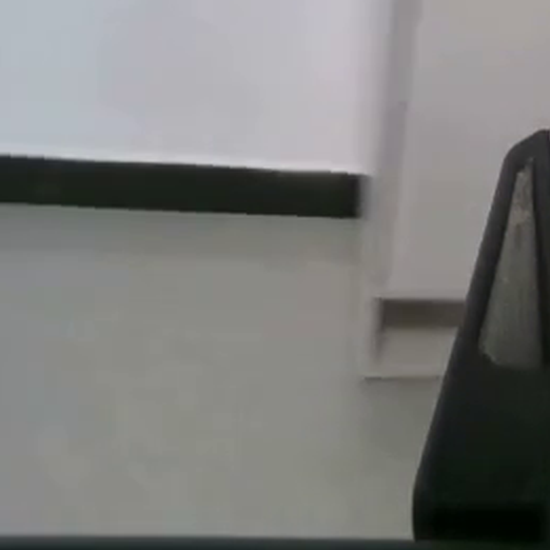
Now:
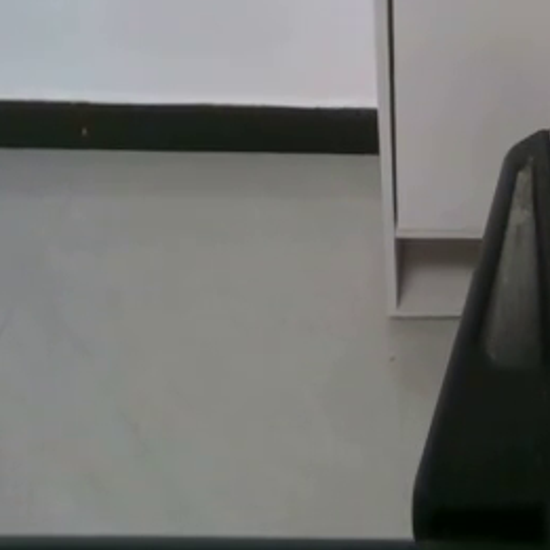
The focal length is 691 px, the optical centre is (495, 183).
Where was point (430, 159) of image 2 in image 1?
[423, 224]
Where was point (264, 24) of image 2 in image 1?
[250, 89]
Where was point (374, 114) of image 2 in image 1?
[348, 178]
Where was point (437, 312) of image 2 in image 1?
[411, 372]
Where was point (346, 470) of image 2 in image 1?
[325, 530]
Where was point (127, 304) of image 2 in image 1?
[97, 362]
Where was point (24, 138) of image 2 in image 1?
out of view
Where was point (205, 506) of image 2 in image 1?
out of view
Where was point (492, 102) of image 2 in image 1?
[485, 173]
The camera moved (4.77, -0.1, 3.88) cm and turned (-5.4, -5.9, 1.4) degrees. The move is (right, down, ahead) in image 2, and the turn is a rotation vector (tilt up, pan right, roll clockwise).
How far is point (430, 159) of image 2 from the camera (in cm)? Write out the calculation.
Match in image 1: (423, 224)
Lens distortion: small
With the camera's turn undone = (423, 224) rotated by (5.4, 5.9, -1.4) degrees = (495, 160)
Disparity in x = 495 - 430 = 65 px
Pixels from centre = 495 - 495 = 0 px
Depth = (focal length * move right - pixels from centre * move ahead) / disparity = (691 * 4.77 - 0 * 3.88) / 65 = (3296.07 - 0) / 65 = 3296.07 / 65 = 50.7 cm
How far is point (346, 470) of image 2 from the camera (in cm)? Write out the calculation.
Match in image 1: (325, 530)
Lens distortion: small
With the camera's turn undone = (325, 530) rotated by (5.4, 5.9, -1.4) degrees = (411, 449)
Disparity in x = 411 - 346 = 65 px
Pixels from centre = 411 - 495 = -84 px
Depth = (focal length * move right - pixels from centre * move ahead) / disparity = (691 * 4.77 - (-84) * 3.88) / 65 = (3296.07 - (-325.92)) / 65 = 3621.99 / 65 = 55.7 cm
